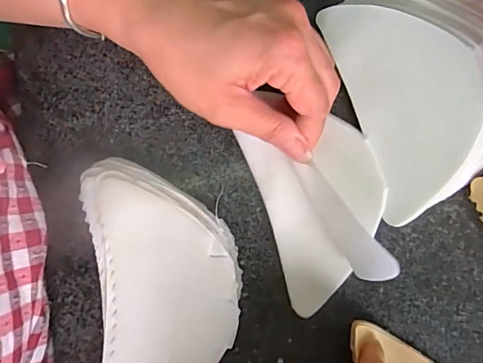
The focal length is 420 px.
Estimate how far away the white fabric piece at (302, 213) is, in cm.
25.5
